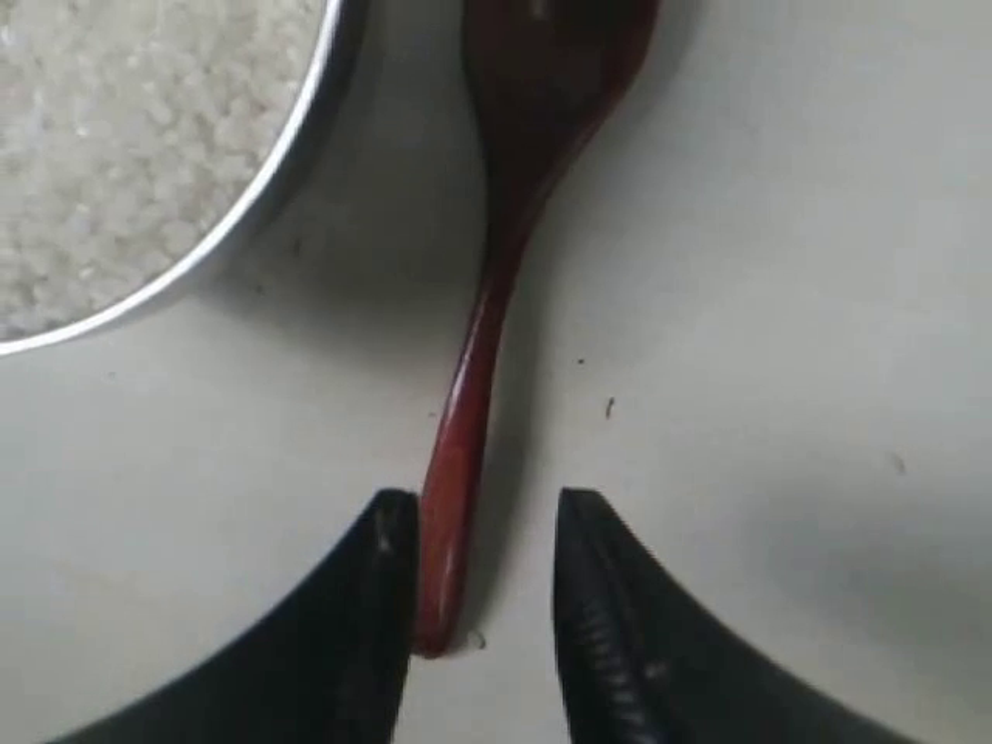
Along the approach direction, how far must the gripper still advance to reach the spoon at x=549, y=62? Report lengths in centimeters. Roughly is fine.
6
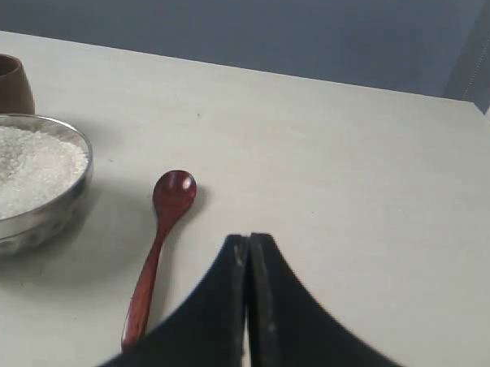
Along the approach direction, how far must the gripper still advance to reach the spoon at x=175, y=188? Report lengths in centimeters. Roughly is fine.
24
